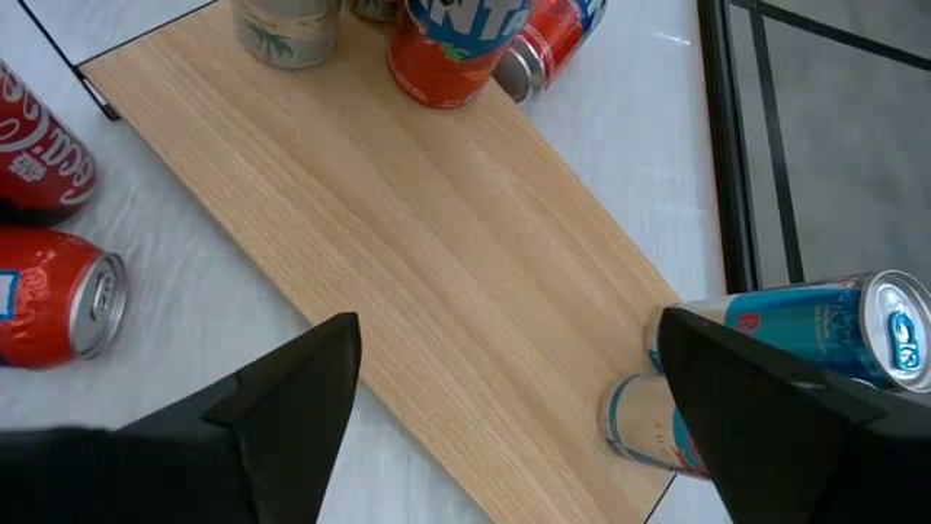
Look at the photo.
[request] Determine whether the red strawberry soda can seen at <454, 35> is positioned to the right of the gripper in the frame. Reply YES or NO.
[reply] NO
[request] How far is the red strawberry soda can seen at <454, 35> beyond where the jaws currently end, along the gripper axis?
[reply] About 15.6 cm
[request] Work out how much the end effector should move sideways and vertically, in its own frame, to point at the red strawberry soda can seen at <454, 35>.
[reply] 1.6 cm left, 7.7 cm up
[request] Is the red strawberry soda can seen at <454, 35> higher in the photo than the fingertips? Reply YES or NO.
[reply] YES
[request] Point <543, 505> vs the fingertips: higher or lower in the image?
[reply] Lower
